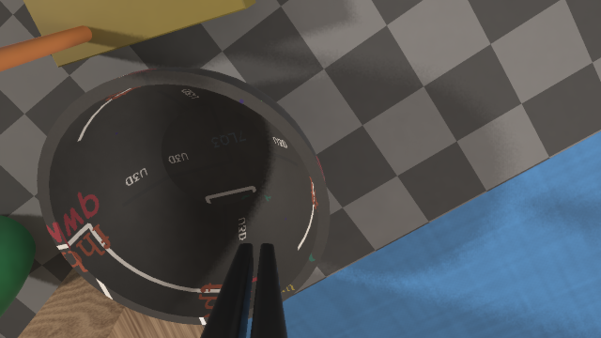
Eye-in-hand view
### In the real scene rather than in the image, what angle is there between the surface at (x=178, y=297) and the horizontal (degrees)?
80°.

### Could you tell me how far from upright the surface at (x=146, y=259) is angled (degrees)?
18°.

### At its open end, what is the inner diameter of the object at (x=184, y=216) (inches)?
3.9 inches.

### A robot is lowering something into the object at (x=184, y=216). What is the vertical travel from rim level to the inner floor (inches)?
2.1 inches.

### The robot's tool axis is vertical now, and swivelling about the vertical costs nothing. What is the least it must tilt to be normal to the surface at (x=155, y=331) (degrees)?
90°.

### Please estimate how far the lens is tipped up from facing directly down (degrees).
26°.

